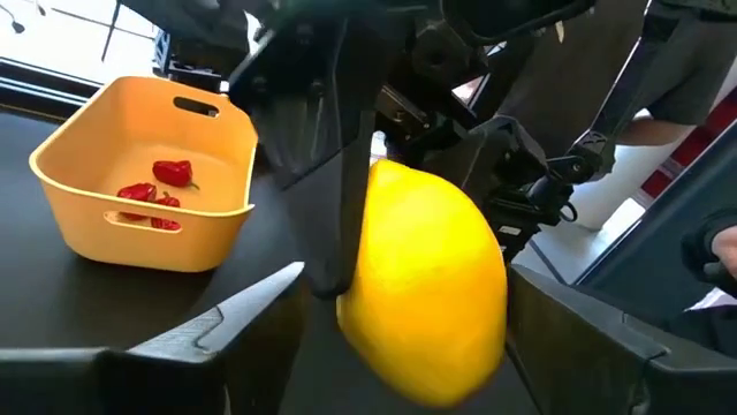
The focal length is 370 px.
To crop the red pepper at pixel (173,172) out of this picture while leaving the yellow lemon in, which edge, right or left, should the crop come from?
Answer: left
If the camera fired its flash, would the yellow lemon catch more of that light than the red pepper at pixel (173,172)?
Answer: yes
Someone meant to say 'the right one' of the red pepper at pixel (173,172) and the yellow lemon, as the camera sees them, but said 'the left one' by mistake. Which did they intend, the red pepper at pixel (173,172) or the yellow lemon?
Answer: the yellow lemon
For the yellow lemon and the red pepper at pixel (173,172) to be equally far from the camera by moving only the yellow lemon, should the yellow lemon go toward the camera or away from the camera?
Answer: away from the camera
